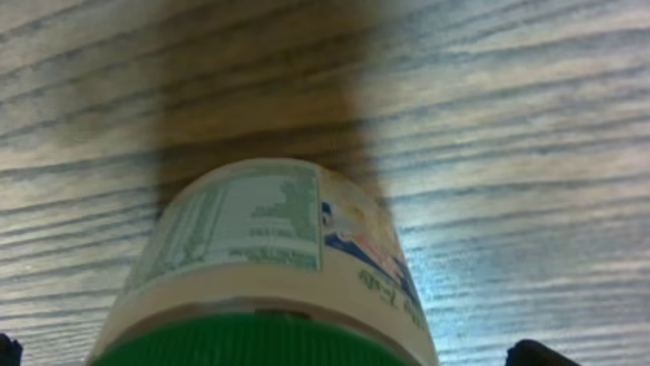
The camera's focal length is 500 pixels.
Please report the distance between the lens and the surface at x=187, y=6. Reply in plain English.

The surface at x=187, y=6 has a depth from the camera of 11.0 centimetres.

The surface at x=434, y=87 — depth? Reply in plain English.

In this image, the depth of the surface at x=434, y=87 is roughly 12.1 centimetres.

How much is the distance from the surface at x=396, y=224 to the surface at x=434, y=87? Reply in plain English.

The surface at x=396, y=224 and the surface at x=434, y=87 are 3.8 centimetres apart.

Distance of the surface at x=44, y=314 from the lens? Reply in plain English.

The surface at x=44, y=314 lies at roughly 14.4 centimetres from the camera.

Please report the distance between the lens and the surface at x=573, y=27. Reply in plain English.

Looking through the camera, the surface at x=573, y=27 is about 11.7 centimetres away.

What's the range from the camera to the surface at x=605, y=142? Reply in plain English.

The distance between the camera and the surface at x=605, y=142 comes out to 12.9 centimetres.

between the surface at x=396, y=224 and the surface at x=267, y=328 which is further from camera
Reply in plain English.

Seen from the camera, of the surface at x=396, y=224 and the surface at x=267, y=328 the further one is the surface at x=396, y=224.

How far is the surface at x=44, y=314 from the surface at x=605, y=142? Reply in plain English.

The Euclidean distance from the surface at x=44, y=314 to the surface at x=605, y=142 measures 16.2 centimetres.

